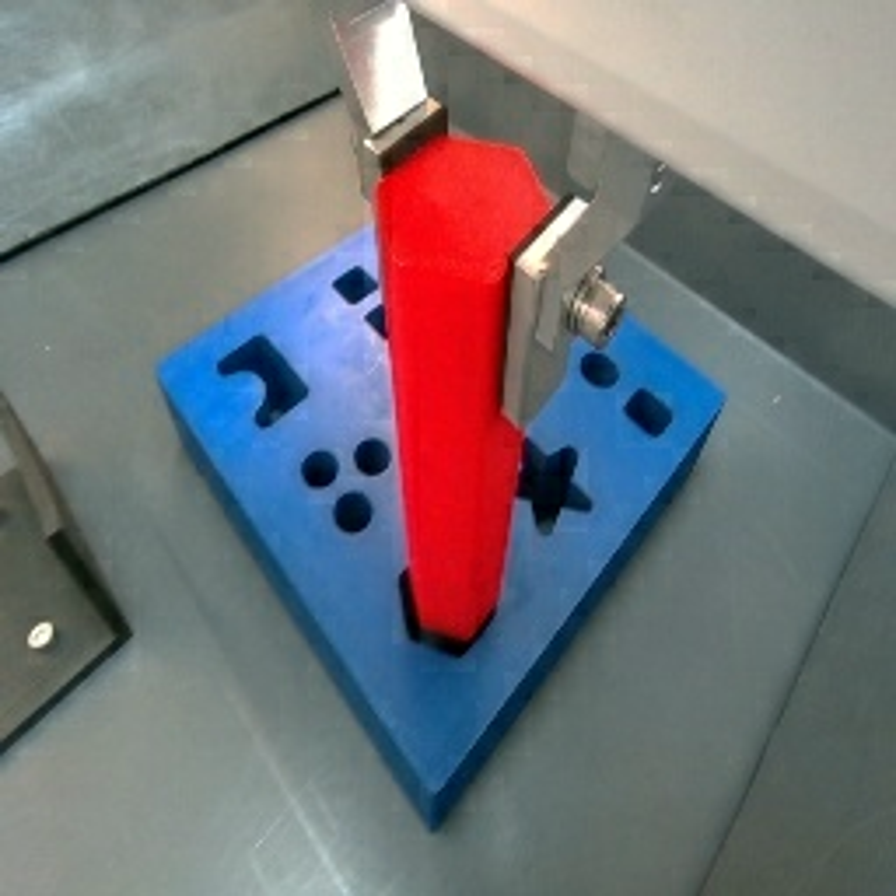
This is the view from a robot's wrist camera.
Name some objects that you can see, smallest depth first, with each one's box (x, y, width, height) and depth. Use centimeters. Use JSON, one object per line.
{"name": "black metal plate", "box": [0, 455, 130, 297], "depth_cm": 28.9}
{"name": "blue block with holes", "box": [158, 231, 566, 595], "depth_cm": 34.0}

